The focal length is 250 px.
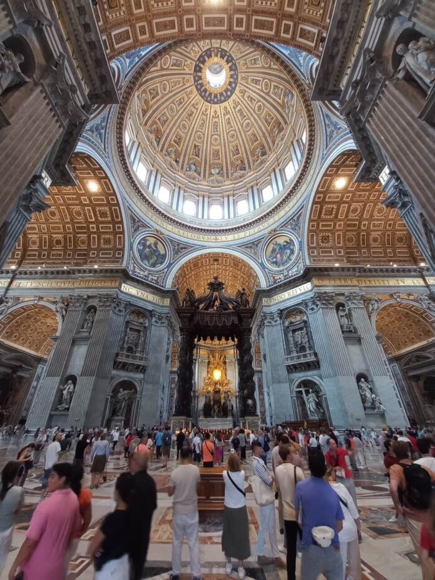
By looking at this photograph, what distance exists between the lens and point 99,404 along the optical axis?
631 inches

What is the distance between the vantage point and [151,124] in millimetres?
25750

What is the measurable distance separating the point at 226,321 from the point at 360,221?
15.0 m

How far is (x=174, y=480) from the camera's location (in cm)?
302

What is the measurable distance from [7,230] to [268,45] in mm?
19620

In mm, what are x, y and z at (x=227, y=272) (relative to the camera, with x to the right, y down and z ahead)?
(1089, -1967, 28656)

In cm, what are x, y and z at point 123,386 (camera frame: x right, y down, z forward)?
(-671, 686, 1806)

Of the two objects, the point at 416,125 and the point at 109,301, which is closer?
the point at 416,125

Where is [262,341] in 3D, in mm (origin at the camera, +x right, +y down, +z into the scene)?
(4011, 4591, 22562)

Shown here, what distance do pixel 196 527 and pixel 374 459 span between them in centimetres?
1098

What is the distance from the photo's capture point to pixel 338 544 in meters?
2.09

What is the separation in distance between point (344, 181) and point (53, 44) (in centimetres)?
1899

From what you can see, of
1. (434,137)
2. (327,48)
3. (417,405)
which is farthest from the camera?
(417,405)

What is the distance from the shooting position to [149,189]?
2452 cm

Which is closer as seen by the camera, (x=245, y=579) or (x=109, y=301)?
(x=245, y=579)

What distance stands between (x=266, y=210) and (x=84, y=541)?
2482 centimetres

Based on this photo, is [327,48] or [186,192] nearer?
[327,48]

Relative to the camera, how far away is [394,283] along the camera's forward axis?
19.5 metres

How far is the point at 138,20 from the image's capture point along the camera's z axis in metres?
9.85

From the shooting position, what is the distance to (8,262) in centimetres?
2002

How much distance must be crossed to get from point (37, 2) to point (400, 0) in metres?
8.61

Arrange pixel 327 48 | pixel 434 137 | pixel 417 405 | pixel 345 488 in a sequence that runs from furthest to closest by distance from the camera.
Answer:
pixel 417 405 > pixel 327 48 > pixel 434 137 > pixel 345 488

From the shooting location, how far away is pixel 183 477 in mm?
2998
